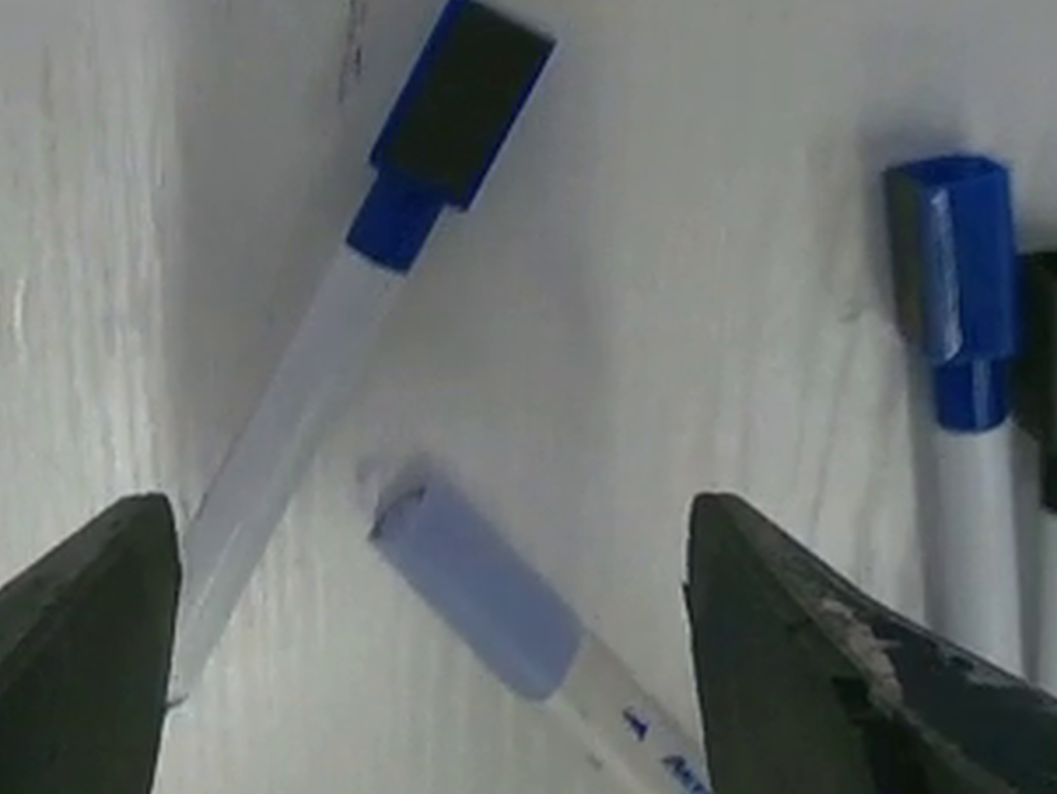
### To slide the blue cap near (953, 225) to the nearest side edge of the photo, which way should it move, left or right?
right

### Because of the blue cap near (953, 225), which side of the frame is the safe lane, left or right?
left

